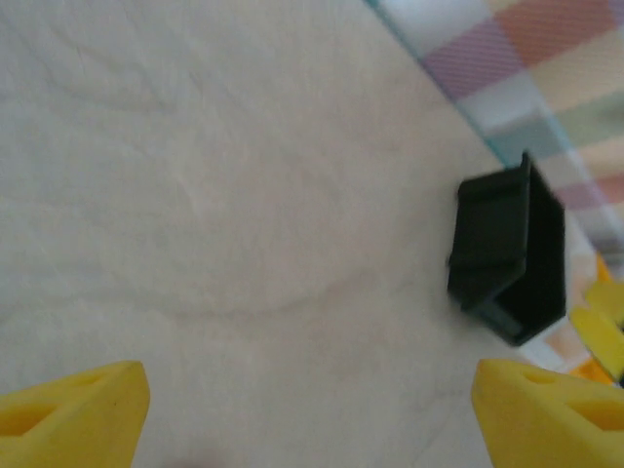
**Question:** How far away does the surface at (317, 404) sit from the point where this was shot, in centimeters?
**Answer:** 26.8 centimeters

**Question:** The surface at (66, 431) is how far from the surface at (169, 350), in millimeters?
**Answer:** 150 millimeters

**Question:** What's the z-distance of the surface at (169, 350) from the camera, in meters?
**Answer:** 0.207 meters

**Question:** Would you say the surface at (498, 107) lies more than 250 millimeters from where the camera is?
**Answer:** Yes

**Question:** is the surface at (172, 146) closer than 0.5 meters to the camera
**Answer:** Yes

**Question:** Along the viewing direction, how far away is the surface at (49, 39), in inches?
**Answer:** 7.5 inches

